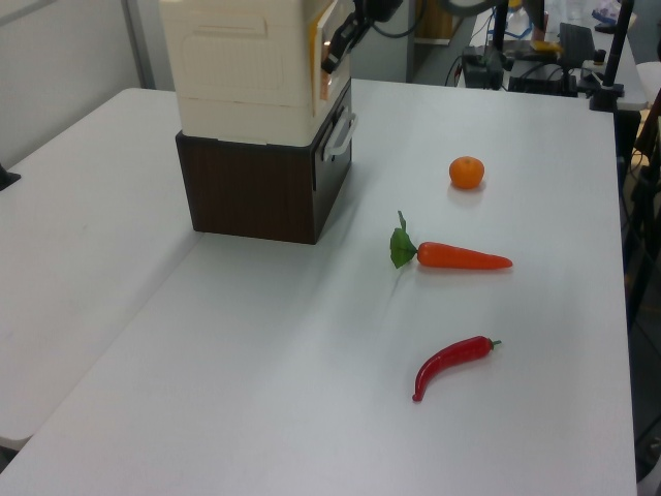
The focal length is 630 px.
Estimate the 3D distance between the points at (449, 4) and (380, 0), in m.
0.146
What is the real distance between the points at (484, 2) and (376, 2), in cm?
19.0
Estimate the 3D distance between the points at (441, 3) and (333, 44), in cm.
21.1
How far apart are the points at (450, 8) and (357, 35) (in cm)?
20.0
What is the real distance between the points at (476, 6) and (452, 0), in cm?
3.3
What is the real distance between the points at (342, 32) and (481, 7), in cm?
22.8
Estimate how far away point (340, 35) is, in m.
0.972
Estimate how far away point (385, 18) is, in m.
0.975
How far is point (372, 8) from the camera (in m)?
0.957
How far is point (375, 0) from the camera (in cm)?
94.9
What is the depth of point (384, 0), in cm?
94.6
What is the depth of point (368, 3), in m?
0.954
